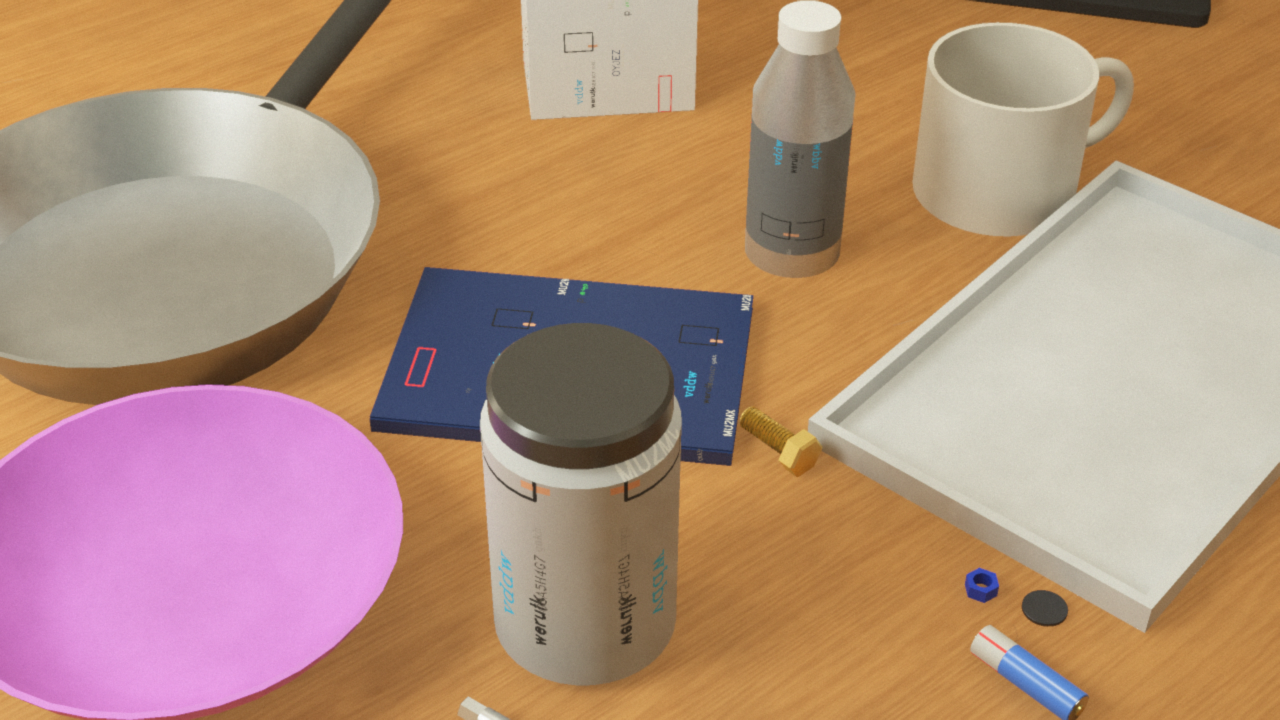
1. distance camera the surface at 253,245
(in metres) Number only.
0.959
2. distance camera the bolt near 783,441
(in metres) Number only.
0.832
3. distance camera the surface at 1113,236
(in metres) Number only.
0.971
